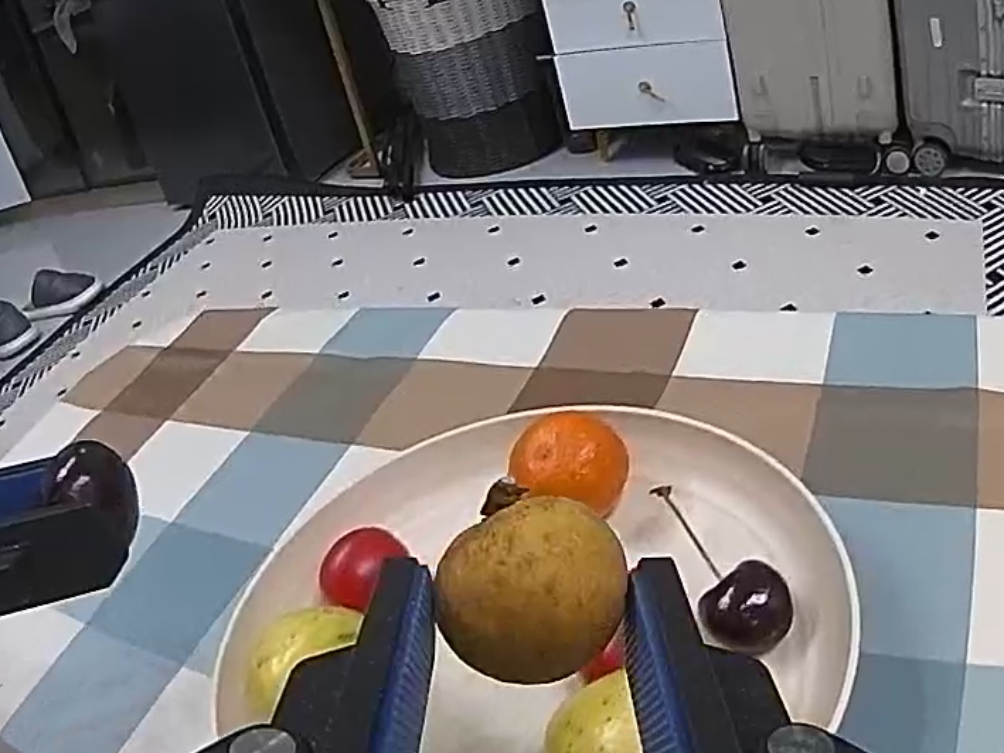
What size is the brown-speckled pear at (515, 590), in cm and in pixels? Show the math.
Real span ≈ 2.6 cm
Endpoints: (436, 590), (625, 590)
Span in pixels = 625 - 436 = 189 px
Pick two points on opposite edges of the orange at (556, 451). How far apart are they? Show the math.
Real span ≈ 4.0 cm
Endpoints: (516, 440), (628, 473)
Span in pixels = √((628 - 516)² + (473 - 440)²) = 117 px
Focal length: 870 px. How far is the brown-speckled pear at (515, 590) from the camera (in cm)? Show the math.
Distance = focal length · real span / span in pixels = 870 · 2.6 / 189 = 12.0 cm
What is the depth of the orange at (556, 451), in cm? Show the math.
Distance = focal length · real span / span in pixels = 870 · 4.0 / 117 = 29.7 cm
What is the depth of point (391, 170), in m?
1.902
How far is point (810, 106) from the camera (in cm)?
144.8
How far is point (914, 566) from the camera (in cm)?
25.7
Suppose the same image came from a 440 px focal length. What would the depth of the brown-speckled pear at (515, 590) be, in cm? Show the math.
Distance = focal length · real span / span in pixels = 440 · 2.6 / 189 = 6.1 cm
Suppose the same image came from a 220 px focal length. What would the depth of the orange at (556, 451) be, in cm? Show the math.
Distance = focal length · real span / span in pixels = 220 · 4.0 / 117 = 7.5 cm
